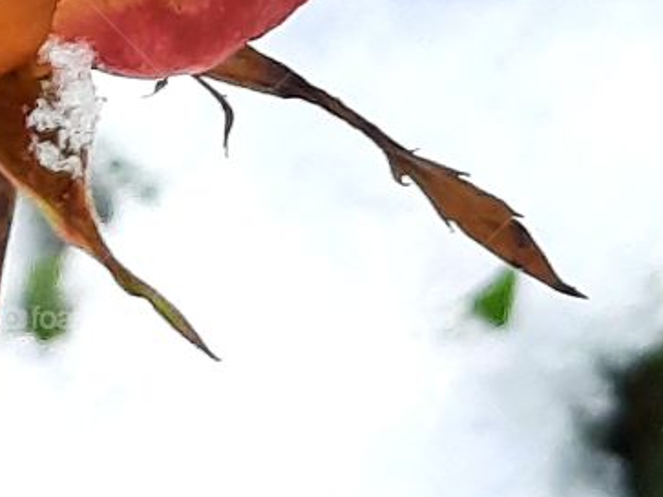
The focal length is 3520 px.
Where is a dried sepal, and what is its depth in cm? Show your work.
Pixel: (413, 170)
Opposite edges: (234, 53), (581, 296)
Apparent size = sqrt((581 - 234)^2 + (296 - 53)^2) = 424 px
True size: about 3.0 cm
Depth = focal length * true size / apparent size = 3520 * 3.0 / 424 = 24.9 cm
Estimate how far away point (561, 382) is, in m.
0.37
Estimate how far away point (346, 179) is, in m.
0.40
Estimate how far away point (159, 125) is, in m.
0.40
